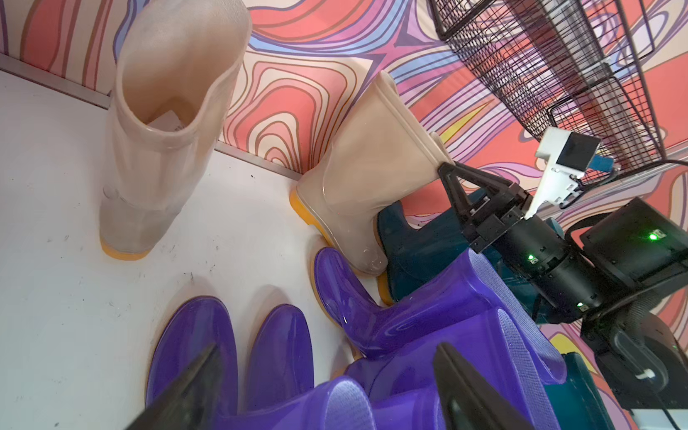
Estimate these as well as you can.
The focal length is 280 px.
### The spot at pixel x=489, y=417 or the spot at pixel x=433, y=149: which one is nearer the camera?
The spot at pixel x=489, y=417.

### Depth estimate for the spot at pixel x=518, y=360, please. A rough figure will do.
277 mm.

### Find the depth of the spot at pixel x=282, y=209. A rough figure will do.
506 mm.

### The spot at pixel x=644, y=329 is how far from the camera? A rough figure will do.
281 mm.

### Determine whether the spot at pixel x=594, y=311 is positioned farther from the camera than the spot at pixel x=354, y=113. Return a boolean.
False

